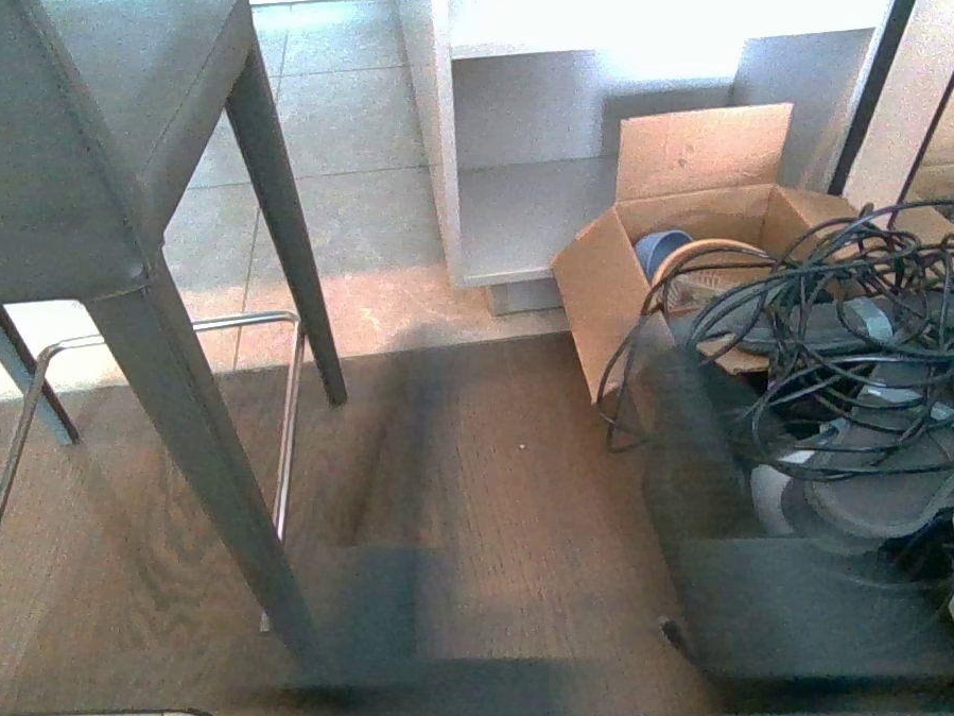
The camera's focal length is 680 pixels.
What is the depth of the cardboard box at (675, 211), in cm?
92.4
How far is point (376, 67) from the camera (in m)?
1.89
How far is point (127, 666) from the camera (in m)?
0.74
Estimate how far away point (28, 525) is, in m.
0.87
